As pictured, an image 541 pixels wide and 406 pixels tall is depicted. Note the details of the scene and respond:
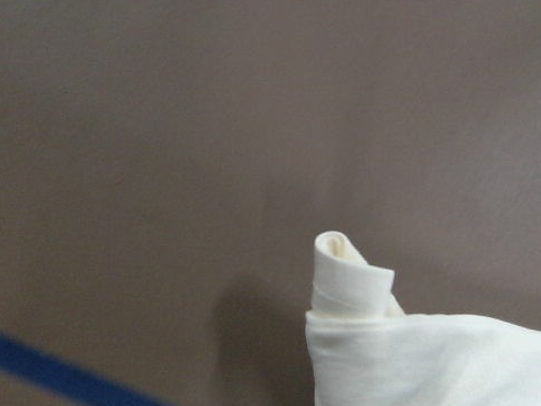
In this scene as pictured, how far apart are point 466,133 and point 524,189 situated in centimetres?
3.2

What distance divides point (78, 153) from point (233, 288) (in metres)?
0.077

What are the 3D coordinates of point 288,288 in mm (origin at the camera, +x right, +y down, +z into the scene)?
(7, 31, 192)

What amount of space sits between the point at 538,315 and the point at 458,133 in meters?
0.077

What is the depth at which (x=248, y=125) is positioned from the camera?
205 millimetres

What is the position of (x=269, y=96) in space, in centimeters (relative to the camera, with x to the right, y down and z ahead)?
(0.0, -4.3, 20.8)

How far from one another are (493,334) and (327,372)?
6.3 centimetres

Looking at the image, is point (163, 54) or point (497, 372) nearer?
point (497, 372)

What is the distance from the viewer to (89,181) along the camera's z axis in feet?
0.646

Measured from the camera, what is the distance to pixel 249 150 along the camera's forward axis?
20.3 centimetres

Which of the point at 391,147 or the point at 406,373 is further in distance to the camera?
the point at 391,147

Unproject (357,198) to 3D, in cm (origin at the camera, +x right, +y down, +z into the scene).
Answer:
(3.3, -0.2, 20.1)

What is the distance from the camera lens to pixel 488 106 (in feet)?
0.696

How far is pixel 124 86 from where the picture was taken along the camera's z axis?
0.675ft

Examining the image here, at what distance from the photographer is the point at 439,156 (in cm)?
20.6

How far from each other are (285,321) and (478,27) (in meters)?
0.149

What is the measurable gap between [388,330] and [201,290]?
0.219 ft

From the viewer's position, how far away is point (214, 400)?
182 millimetres

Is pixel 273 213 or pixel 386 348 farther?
pixel 273 213

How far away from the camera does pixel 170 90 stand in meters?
0.206

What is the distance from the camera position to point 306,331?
0.179 metres
